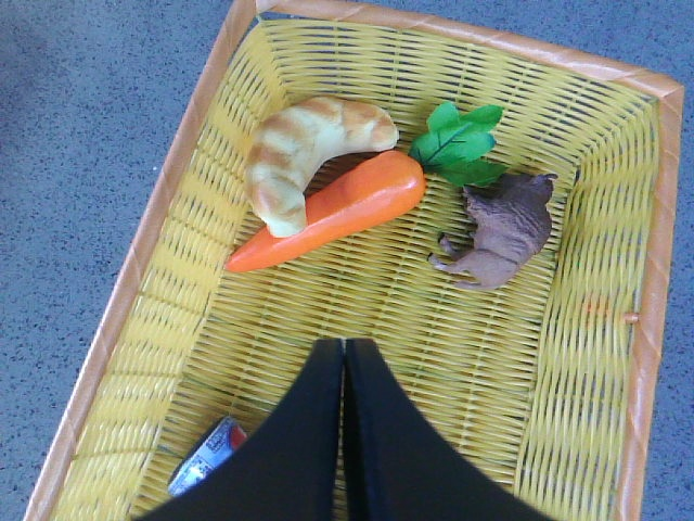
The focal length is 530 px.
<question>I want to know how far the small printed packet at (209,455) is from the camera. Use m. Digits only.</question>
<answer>0.286</answer>
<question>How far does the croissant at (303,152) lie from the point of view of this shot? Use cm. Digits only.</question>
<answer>33.3</answer>
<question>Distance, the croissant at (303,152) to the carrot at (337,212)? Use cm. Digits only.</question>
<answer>4.3</answer>
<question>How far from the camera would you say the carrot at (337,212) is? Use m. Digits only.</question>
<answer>0.335</answer>
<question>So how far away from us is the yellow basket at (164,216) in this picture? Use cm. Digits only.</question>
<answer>30.7</answer>
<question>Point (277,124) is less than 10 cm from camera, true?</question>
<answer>No</answer>
